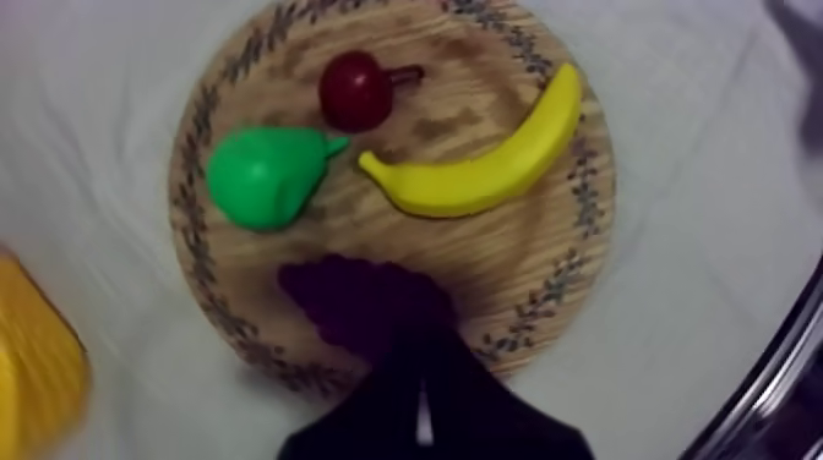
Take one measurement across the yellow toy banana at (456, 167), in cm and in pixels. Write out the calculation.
Real size: about 13.4 cm
Edge pixels: (389, 197), (580, 113)
Size in pixels = sqrt((580 - 389)^2 + (197 - 113)^2) = 209 px
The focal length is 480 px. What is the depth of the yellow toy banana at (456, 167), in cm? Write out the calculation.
Distance = focal length * real size / size in pixels = 480 * 13.4 / 209 = 30.8 cm
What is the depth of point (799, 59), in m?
0.298
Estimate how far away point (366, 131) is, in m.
0.328
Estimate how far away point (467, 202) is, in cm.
28.7
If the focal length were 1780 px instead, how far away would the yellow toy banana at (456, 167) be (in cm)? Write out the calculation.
Distance = focal length * real size / size in pixels = 1780 * 13.4 / 209 = 114.1 cm
